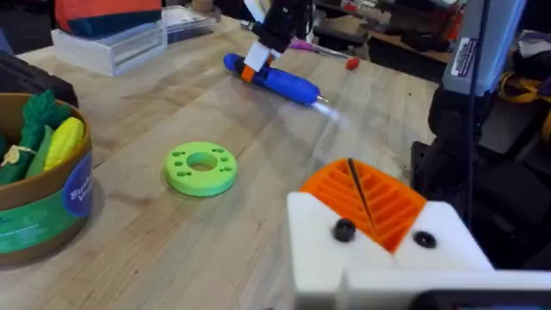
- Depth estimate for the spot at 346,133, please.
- Roughly 55.9 cm
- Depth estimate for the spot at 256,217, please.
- Roughly 36.4 cm
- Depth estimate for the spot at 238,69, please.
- Roughly 64.2 cm
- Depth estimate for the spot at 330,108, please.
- Roughly 62.1 cm
